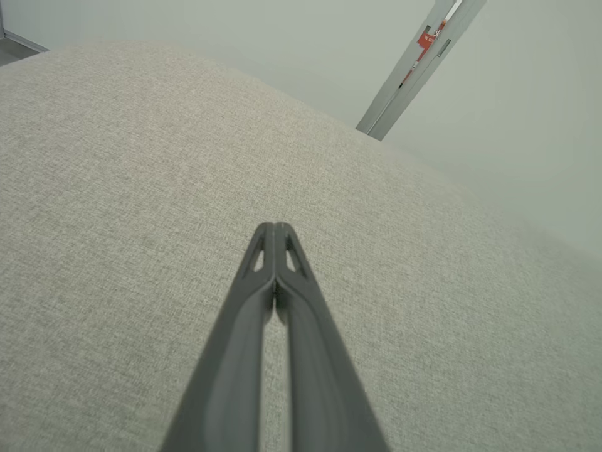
The spot at column 412, row 75 is how far from the camera (cm)? Just the number.
66.0
Let me know the depth of the spot at column 173, row 86. I need it in cm. Just the number.
29.9
Check whether the spot at column 547, row 57 lies at a greater depth than the spot at column 146, row 83.
Yep
Let me know the depth of the spot at column 12, row 143. I need it in cm. Just the number.
17.3
For the log: distance between the spot at column 12, row 143 and the spot at column 173, row 86 (cm)? Just the number.
16.7
